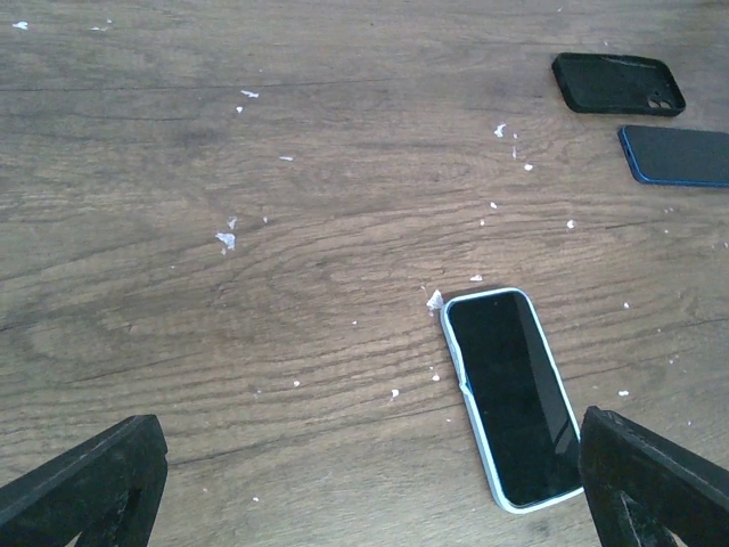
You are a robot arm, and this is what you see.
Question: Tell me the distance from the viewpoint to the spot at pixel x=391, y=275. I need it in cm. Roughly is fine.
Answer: 35 centimeters from the camera.

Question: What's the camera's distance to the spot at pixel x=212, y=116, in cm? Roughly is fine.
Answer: Approximately 36 centimeters.

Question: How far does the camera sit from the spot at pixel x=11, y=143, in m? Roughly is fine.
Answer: The camera is 0.32 meters from the spot at pixel x=11, y=143.

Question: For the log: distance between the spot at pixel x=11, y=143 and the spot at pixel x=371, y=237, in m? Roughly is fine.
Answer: Close to 0.27 meters.

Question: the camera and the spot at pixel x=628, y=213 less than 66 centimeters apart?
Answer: yes

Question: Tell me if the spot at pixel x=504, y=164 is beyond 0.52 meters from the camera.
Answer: no

